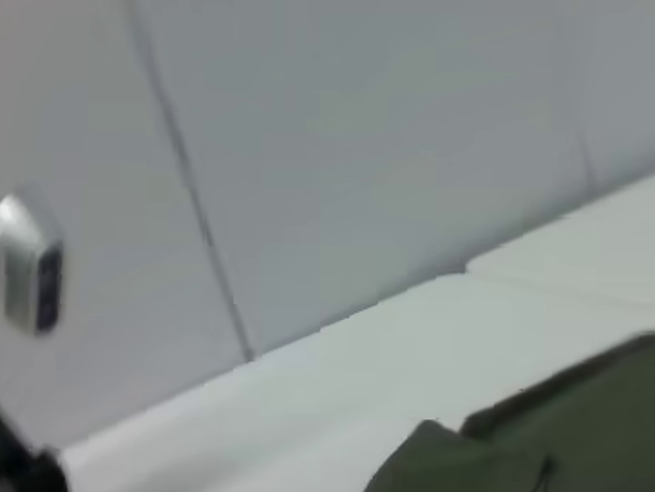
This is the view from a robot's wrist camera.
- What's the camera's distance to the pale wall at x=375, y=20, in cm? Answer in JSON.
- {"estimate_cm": 96.2}
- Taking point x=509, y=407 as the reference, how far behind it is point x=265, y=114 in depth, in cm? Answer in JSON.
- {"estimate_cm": 25.3}
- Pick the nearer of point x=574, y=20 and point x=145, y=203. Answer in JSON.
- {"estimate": "point x=145, y=203"}
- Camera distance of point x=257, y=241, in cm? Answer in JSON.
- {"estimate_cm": 93.7}
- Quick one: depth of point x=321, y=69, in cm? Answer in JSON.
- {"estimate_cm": 94.6}
